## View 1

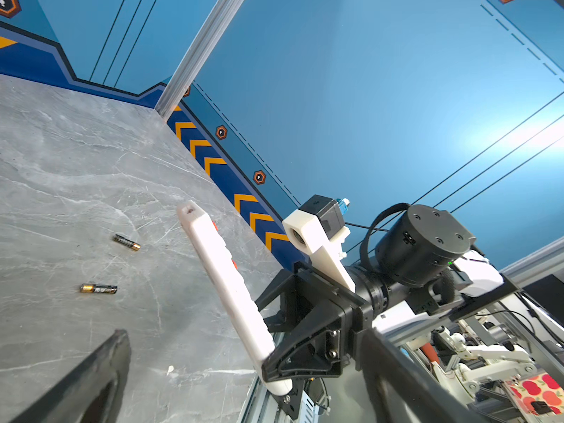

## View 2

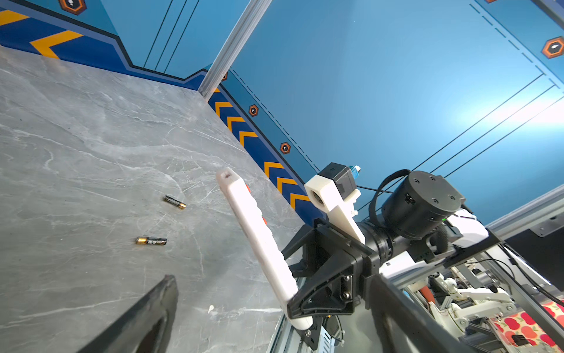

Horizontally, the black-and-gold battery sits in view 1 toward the left.
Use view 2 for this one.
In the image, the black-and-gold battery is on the left.
